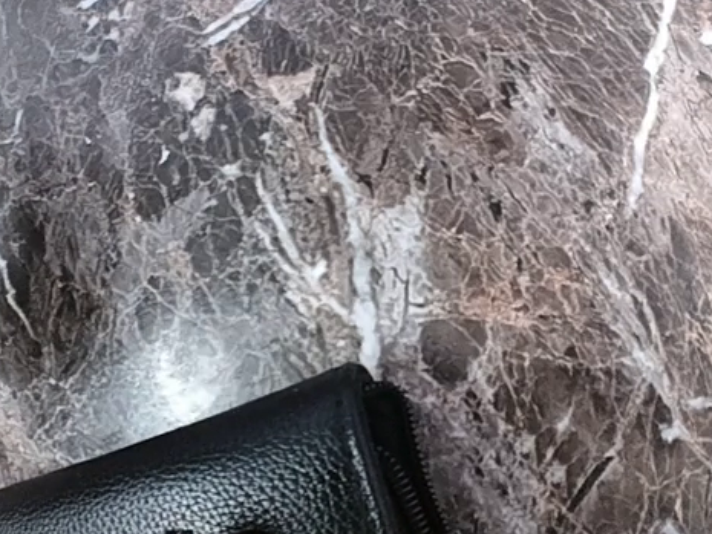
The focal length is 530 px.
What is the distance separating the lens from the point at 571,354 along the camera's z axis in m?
0.12

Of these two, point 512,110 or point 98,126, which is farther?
point 98,126

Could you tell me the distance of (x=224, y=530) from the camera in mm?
98

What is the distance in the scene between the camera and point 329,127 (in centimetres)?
14.1

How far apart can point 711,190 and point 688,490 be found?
7.6 cm

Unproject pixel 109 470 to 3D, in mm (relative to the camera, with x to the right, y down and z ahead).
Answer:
(-61, 51, 114)

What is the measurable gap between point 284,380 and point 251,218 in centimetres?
4.5

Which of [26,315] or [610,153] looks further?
[26,315]

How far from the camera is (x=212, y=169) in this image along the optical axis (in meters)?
0.15

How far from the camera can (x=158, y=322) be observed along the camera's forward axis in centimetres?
14.5

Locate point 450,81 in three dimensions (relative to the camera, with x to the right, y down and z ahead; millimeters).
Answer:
(26, -50, 135)

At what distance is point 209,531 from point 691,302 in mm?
125

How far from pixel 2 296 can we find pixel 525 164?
18.1cm

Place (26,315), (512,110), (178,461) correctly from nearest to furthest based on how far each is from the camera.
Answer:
(178,461) → (512,110) → (26,315)

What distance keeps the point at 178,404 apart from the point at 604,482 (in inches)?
4.58

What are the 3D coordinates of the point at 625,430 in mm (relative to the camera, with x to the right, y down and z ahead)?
(66, 39, 112)

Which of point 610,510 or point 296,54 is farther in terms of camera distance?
point 296,54

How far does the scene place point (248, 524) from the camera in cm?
9.7

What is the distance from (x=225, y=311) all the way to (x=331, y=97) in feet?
0.22

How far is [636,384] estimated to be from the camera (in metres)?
0.11

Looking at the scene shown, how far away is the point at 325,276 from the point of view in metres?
0.14

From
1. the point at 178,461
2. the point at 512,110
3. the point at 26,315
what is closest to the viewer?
the point at 178,461

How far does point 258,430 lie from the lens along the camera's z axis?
0.346ft
